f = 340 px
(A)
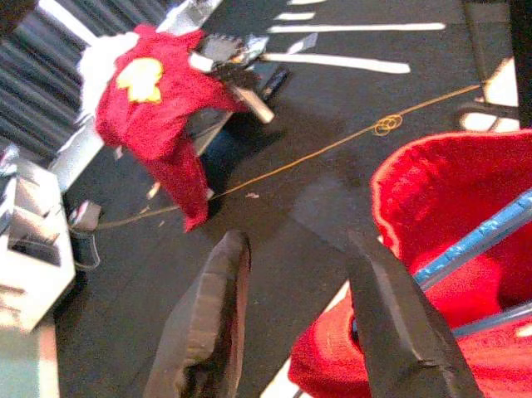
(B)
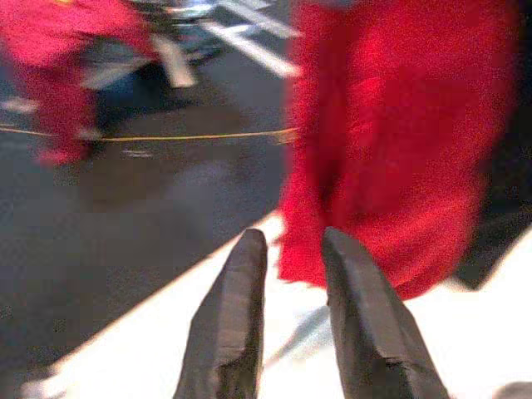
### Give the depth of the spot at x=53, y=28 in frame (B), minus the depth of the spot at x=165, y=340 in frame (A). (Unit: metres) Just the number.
0.88

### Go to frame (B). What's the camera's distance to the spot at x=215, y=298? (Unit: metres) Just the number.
0.07

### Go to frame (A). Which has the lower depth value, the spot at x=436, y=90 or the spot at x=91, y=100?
spot at x=436, y=90

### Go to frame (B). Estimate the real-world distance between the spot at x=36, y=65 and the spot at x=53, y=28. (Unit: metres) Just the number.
0.12

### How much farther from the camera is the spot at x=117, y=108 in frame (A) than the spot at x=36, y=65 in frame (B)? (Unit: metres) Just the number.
0.34

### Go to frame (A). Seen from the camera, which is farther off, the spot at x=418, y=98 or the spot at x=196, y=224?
spot at x=196, y=224

